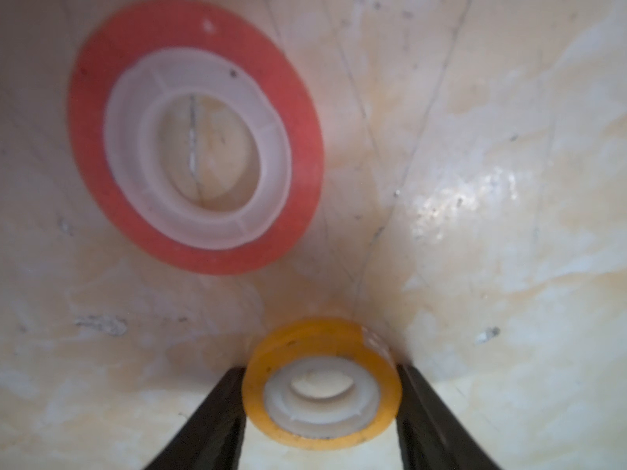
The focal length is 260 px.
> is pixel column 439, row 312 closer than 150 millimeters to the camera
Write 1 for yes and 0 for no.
1
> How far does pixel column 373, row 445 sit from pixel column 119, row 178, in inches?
5.2 inches
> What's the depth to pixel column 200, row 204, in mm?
67 millimeters
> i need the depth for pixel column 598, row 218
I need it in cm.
6.9 centimeters
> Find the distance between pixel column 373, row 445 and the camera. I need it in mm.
114 millimeters
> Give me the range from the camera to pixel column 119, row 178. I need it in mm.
62 millimeters
